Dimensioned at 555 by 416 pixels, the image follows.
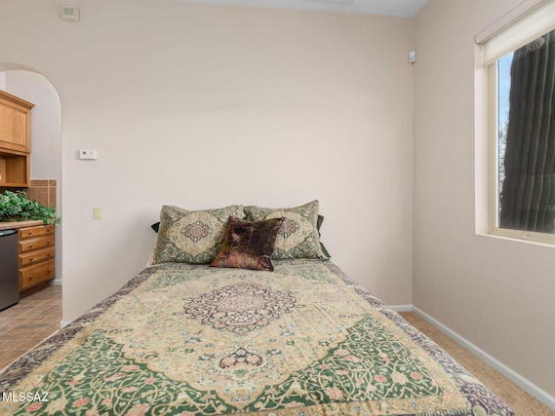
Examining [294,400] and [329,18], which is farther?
[329,18]

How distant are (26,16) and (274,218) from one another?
264 cm

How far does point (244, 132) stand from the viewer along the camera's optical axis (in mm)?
2781

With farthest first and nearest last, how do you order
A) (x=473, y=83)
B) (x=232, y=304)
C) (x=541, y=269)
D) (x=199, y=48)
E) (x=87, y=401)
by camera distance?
(x=199, y=48) > (x=473, y=83) > (x=541, y=269) > (x=232, y=304) > (x=87, y=401)

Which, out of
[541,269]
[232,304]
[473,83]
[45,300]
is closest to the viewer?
[232,304]

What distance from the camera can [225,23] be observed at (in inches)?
108

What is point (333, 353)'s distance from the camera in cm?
95

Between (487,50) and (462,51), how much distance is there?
0.20 metres

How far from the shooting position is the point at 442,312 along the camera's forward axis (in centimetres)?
259

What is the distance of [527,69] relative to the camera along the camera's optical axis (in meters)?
1.95

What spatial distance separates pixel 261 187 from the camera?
2804 millimetres

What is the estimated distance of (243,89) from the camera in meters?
2.77

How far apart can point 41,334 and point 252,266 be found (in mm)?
1980

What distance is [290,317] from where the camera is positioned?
4.05ft

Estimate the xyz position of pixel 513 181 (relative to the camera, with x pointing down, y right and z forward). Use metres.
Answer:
(-0.17, 1.56, 2.07)

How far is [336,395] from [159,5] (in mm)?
3146

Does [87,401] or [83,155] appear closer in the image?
[87,401]

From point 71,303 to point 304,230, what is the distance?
6.83ft

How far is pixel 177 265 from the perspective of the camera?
215cm

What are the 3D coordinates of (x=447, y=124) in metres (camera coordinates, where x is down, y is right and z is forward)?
(-0.68, 1.37, 2.52)

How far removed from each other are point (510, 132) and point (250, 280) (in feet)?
6.42

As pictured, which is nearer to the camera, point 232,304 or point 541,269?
point 232,304

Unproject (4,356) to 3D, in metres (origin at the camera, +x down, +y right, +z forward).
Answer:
(1.05, -1.93, 2.19)
